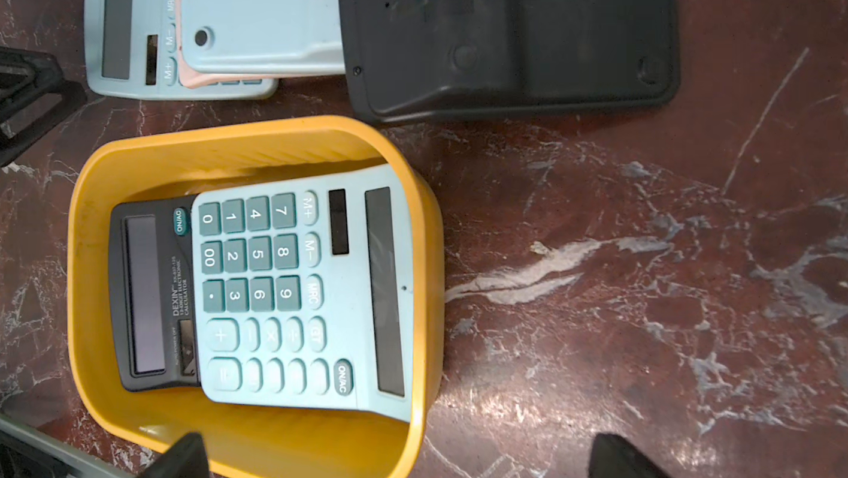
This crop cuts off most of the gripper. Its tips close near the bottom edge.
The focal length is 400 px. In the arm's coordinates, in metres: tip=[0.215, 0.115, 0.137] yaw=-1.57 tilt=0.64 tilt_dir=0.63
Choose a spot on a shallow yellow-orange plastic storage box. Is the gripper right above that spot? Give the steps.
Shallow yellow-orange plastic storage box: pixel (332, 459)
Spot straight below the gripper: (496, 338)
Error right in the picture: about -0.073 m
Error up in the picture: about -0.054 m
Picture right, in the arm's axes = (cos(yaw), sin(yaw)) = (cos(-1.57), sin(-1.57)) = (0.001, -1.000)
Picture up, in the arm's axes = (-sin(yaw), cos(yaw)) = (1.000, 0.001)
Move = error right * picture right + error up * picture up = -0.073 * (0.001, -1.000) + (-0.054) * (1.000, 0.001) = (-0.054, 0.073) m
Target = tip + move = (0.215, 0.115) + (-0.054, 0.073) = (0.161, 0.188) m
Length of the move = sqrt((-0.054)^2 + 0.073^2) = 0.091 m
Lined up (within 0.02 m)? 0.091 >= 0.02, so no
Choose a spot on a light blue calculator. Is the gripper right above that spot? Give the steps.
Light blue calculator: pixel (304, 247)
Spot straight below the gripper: (496, 338)
Error right in the picture: about -0.098 m
Error up in the picture: about 0.044 m
Picture right, in the arm's axes = (cos(yaw), sin(yaw)) = (cos(-1.57), sin(-1.57)) = (0.001, -1.000)
Picture up, in the arm's axes = (-sin(yaw), cos(yaw)) = (1.000, 0.001)
Move = error right * picture right + error up * picture up = -0.098 * (0.001, -1.000) + 0.044 * (1.000, 0.001) = (0.044, 0.098) m
Target = tip + move = (0.215, 0.115) + (0.044, 0.098) = (0.259, 0.213) m
Length of the move = sqrt(0.044^2 + 0.098^2) = 0.107 m
Lined up (within 0.02 m)? 0.107 >= 0.02, so no
